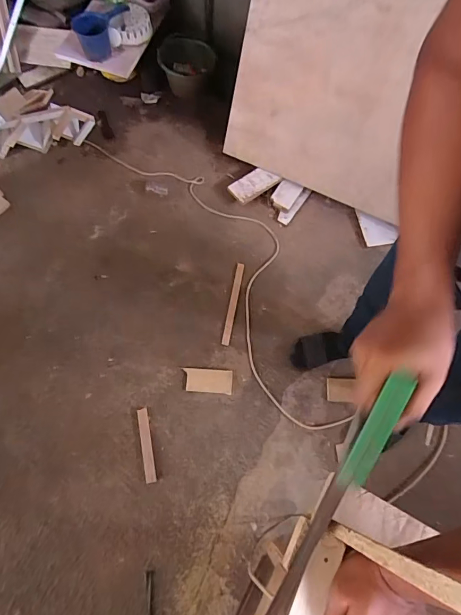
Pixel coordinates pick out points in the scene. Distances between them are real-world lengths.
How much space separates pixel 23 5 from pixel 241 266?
1.468m

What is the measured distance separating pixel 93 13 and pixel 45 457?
1.653 m

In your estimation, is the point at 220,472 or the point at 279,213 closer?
the point at 220,472

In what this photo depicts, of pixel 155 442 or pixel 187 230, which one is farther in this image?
pixel 187 230

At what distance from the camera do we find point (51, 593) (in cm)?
114.3

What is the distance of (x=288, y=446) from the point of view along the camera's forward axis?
4.243 ft

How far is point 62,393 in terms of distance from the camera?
4.234 ft

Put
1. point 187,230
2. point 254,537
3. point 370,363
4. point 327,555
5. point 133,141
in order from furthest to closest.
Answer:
point 133,141
point 187,230
point 254,537
point 327,555
point 370,363

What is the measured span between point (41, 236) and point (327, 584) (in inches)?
63.13

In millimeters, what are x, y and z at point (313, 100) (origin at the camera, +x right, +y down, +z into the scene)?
(286, -715, 1299)

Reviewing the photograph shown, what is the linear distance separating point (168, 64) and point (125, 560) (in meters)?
1.825

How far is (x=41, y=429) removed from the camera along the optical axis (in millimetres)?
1290

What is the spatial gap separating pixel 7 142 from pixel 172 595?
1.746 m

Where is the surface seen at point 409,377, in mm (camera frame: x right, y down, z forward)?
(159, 62, 334)

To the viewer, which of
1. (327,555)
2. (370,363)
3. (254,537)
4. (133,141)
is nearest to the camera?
(370,363)

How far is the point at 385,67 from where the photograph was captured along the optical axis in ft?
3.797

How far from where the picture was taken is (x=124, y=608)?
1.122 m

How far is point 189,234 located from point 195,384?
59.6 cm

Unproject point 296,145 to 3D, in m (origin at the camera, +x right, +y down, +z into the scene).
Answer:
(0.255, -0.625, 1.457)

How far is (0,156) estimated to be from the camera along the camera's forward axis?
1.590 m

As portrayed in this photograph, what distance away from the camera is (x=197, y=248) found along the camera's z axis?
151.2cm

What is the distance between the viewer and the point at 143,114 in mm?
1694
